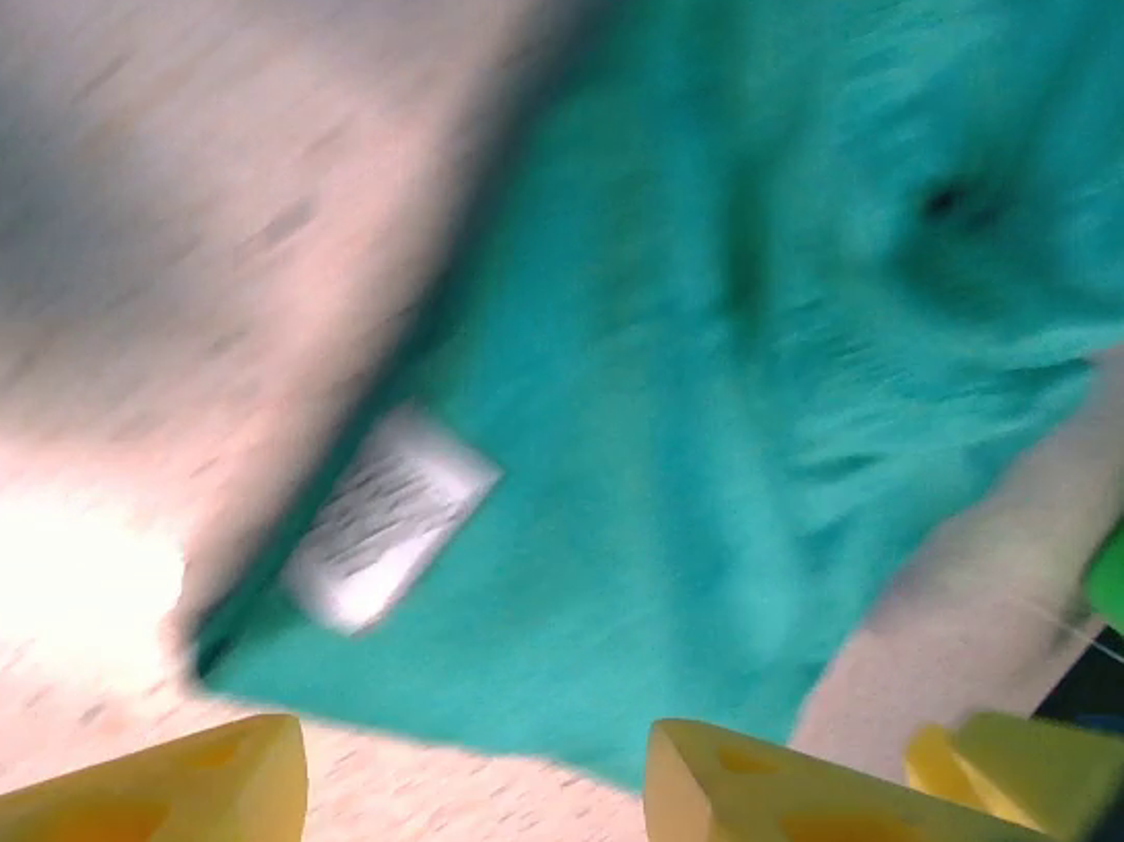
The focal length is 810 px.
Question: Length of the small white tag at column 415, row 483 (longest side) (cm)? A rough figure will do. Tell me briefly.
Answer: Roughly 4cm at its longest.

Question: In this picture, how far from the camera is the cloth at column 790, row 273 (cm)? A rough figure will do. Tell me briefly.
Answer: 15cm or so.

Question: Ignore everything else; how wide is the small white tag at column 415, row 483 (cm)? A rough figure will do. Tell me briefly.
Answer: Roughly 2cm.

Question: I'd like the distance from the camera to the small white tag at column 415, row 483. [cm] A rough figure will do. Answer in a sentence.
Answer: I'd say 13cm.

